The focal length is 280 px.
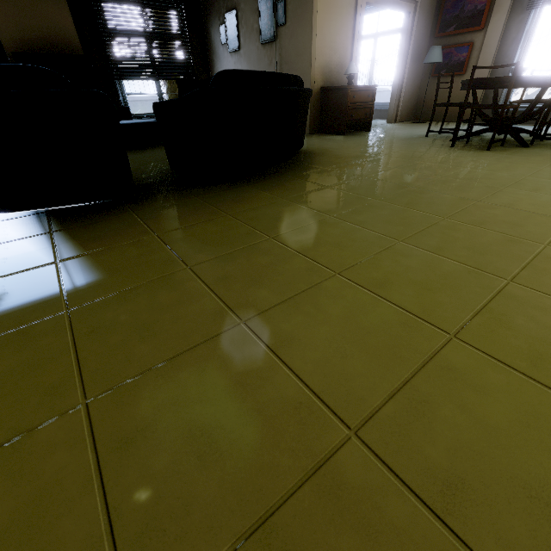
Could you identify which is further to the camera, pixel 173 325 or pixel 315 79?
pixel 315 79

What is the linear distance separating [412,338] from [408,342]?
1.0 inches

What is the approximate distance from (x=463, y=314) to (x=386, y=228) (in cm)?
77

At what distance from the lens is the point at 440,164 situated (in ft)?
9.91

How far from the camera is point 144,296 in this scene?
1146 mm

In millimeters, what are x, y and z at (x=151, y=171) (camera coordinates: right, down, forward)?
(-1433, -1195, 3174)

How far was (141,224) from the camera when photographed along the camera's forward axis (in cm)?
182

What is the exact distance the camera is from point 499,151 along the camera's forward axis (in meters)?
3.48

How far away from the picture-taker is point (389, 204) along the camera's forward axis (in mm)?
1987

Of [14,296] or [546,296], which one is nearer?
[546,296]

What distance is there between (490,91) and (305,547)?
8.63 metres

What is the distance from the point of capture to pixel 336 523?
0.52 metres

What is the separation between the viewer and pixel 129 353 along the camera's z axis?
890 mm

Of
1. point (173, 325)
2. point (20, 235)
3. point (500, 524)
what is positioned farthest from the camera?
point (20, 235)

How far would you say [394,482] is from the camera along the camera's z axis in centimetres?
57

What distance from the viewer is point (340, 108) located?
5184 millimetres

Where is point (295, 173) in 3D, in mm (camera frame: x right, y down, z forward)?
(211, -1064, 2873)

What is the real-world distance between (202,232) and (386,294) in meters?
1.12

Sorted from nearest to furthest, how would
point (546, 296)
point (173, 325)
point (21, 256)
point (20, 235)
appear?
point (173, 325), point (546, 296), point (21, 256), point (20, 235)

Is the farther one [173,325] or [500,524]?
[173,325]

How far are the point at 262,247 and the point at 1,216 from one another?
2060mm

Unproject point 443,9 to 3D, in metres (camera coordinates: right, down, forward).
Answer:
(3.79, -6.00, 6.20)

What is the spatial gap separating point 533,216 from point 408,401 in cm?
175
